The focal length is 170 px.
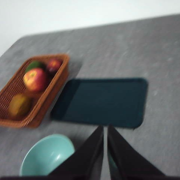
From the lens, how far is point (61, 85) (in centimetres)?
57.9

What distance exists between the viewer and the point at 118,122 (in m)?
0.408

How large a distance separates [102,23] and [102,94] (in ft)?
1.420

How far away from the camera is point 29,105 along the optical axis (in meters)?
0.528

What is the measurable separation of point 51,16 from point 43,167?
713 millimetres

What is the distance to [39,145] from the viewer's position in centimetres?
39.9

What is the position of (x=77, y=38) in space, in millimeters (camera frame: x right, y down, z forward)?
(-59, -239, 784)

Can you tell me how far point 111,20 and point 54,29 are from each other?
324 millimetres

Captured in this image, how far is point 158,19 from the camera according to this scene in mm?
653

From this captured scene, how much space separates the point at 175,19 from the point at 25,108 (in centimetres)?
61.1

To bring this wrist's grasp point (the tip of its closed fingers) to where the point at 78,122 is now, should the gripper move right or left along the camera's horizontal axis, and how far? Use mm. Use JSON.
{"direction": "left", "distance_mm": 43}

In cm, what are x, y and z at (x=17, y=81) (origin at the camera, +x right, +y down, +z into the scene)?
(-25.3, -3.1, 61.7)

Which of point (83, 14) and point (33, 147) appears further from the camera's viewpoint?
point (83, 14)

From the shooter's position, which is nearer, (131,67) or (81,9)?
(131,67)

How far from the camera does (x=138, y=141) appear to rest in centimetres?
36.3

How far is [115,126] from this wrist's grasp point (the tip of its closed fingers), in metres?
0.294

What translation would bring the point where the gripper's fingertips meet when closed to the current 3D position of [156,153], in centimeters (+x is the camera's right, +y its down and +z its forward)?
(12.2, 9.9, 21.2)

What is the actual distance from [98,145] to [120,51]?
1.790 ft

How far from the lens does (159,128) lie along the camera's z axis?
0.365 metres

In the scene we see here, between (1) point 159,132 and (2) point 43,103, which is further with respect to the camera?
(2) point 43,103

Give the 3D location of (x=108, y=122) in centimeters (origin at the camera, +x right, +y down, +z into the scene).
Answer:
(4.5, 8.1, 41.9)

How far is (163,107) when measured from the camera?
395mm

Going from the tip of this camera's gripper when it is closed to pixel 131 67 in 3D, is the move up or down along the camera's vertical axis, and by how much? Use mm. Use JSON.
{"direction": "up", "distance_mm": 101}

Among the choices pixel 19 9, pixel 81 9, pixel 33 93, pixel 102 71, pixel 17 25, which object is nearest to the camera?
pixel 102 71

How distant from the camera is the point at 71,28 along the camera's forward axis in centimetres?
86.7

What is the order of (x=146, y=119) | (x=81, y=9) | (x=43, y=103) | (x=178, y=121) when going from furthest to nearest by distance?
1. (x=81, y=9)
2. (x=43, y=103)
3. (x=146, y=119)
4. (x=178, y=121)

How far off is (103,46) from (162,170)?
0.486 m
